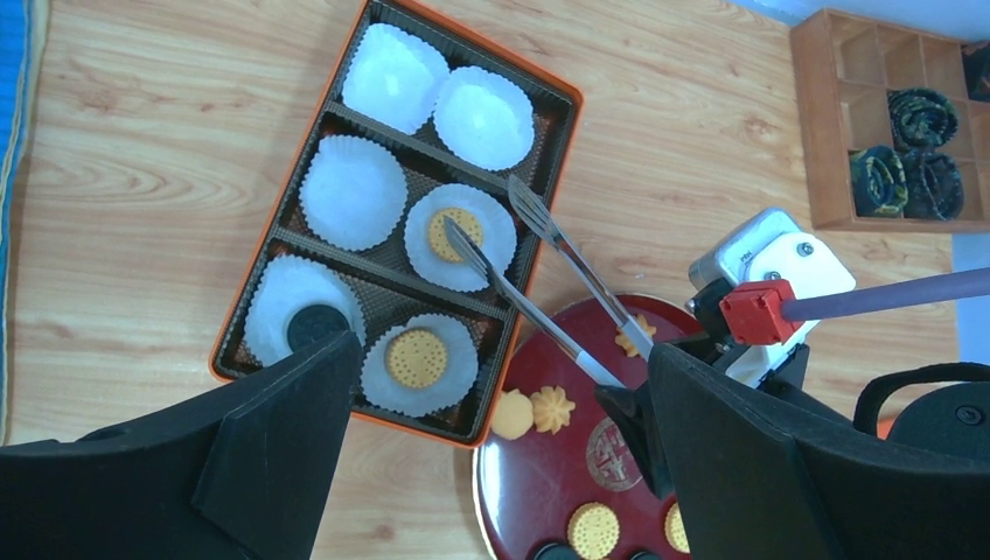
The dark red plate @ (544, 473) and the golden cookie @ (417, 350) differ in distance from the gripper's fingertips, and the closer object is the golden cookie.
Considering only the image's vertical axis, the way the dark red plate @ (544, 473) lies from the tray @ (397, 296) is down.
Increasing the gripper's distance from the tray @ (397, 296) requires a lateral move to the right.
